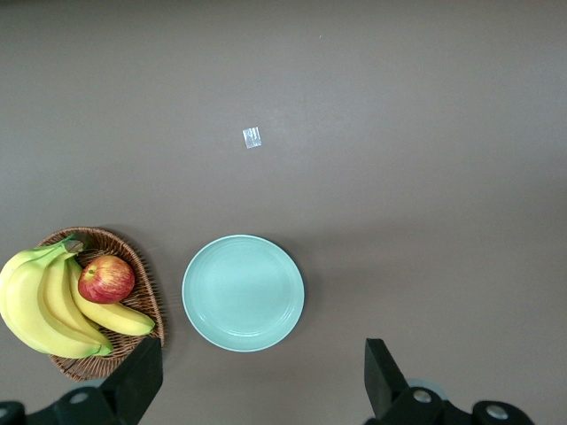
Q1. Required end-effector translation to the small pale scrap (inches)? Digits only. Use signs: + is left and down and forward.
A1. 1.8, -6.1, 15.6

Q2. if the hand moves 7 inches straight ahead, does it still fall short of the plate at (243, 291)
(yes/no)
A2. yes

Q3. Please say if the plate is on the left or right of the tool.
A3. left

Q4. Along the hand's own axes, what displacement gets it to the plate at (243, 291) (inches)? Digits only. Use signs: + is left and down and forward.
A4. 2.5, 3.9, 16.0

